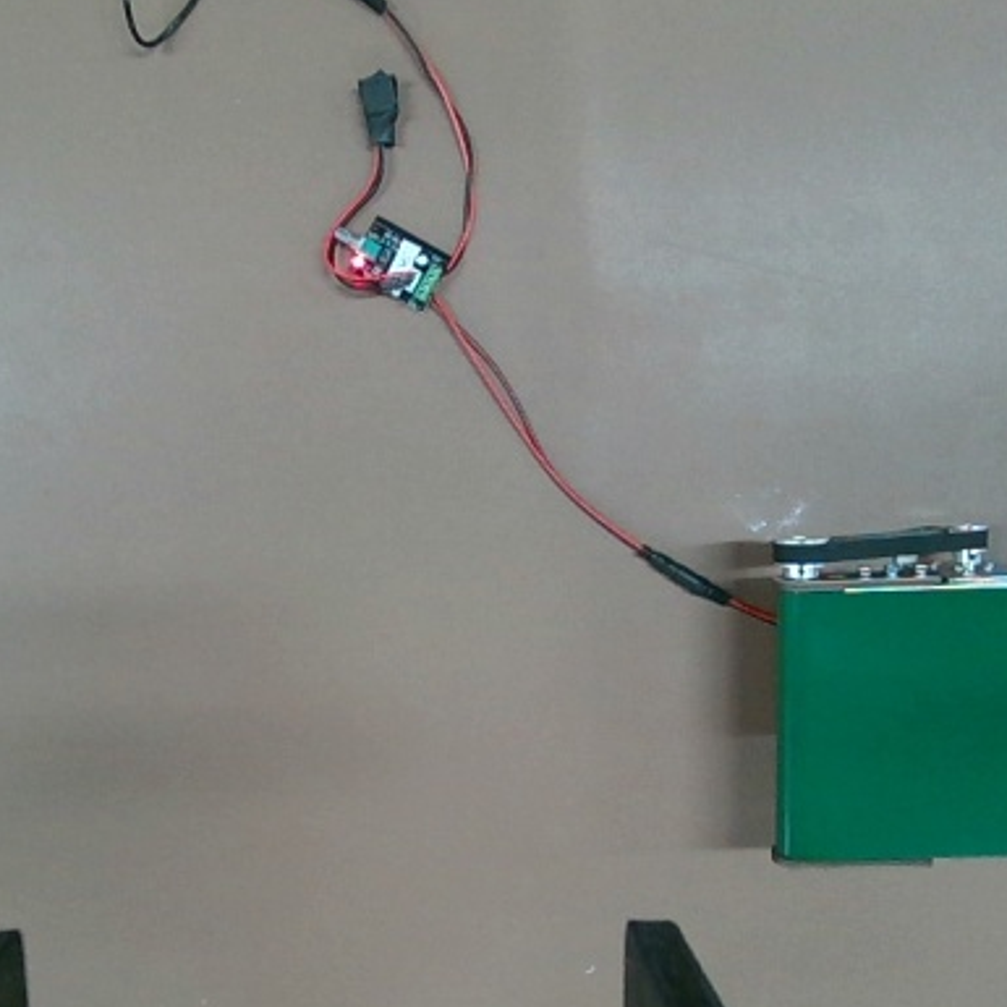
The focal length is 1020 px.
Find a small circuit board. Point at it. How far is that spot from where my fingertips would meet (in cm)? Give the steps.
Where the fingertips would meet: pixel (331, 949), depth: about 16.4 cm
Small circuit board: pixel (401, 260), depth: about 57.0 cm
Forward = object depth - fingertip depth = 57.0 - 16.4 = 40.6 cm
Right of the fingertips: about 1.4 cm
Down from the fingertips: about -23.4 cm
Distance = sqrt(forward^2 + right^2 + down^2) = sqrt(40.6^2 + 1.4^2 + (-23.4)^2) = 46.9 cm
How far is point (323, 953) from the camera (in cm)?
64.6
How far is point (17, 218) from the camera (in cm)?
58.8
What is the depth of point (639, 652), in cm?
60.5
